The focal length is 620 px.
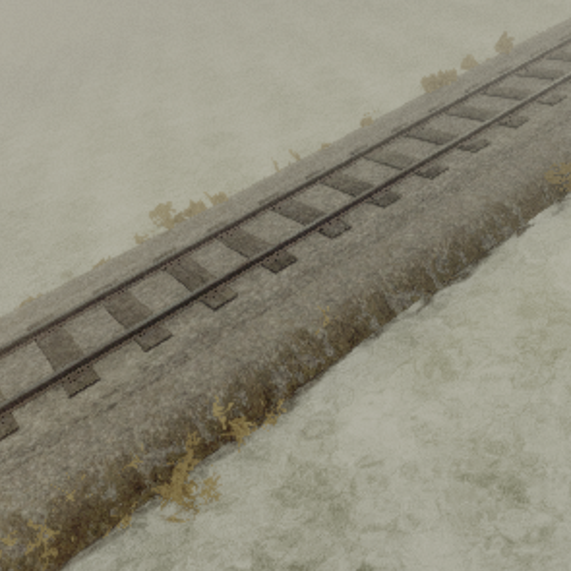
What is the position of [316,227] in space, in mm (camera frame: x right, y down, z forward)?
(567, -1238, 12557)

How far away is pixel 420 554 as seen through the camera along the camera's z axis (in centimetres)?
847

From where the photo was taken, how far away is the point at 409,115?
1670 cm

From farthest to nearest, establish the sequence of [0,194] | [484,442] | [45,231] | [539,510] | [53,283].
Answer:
[0,194] → [45,231] → [53,283] → [484,442] → [539,510]

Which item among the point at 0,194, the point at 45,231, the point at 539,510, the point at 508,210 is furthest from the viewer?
the point at 0,194

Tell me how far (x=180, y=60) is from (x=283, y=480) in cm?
2598

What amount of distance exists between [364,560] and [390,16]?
27.5 meters

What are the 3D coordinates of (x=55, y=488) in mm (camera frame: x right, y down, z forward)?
(-3255, 2765, 8881)

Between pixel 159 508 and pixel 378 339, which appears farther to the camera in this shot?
pixel 378 339

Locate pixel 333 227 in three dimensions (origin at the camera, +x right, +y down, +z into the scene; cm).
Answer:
(91, -124, 1254)

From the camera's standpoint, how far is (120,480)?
9.12 meters

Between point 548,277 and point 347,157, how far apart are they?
194 inches

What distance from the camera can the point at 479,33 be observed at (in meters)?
24.8

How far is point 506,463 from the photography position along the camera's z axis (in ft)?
30.6

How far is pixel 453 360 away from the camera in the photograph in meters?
11.0

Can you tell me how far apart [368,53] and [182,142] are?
967 centimetres

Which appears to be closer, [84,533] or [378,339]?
[84,533]

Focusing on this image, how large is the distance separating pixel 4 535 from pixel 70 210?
11653 millimetres

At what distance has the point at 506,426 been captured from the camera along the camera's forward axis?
9.82m

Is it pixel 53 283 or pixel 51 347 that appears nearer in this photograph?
pixel 51 347

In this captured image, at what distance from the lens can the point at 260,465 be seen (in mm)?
9801

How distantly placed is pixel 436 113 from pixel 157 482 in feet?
36.9

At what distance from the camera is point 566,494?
29.1 ft
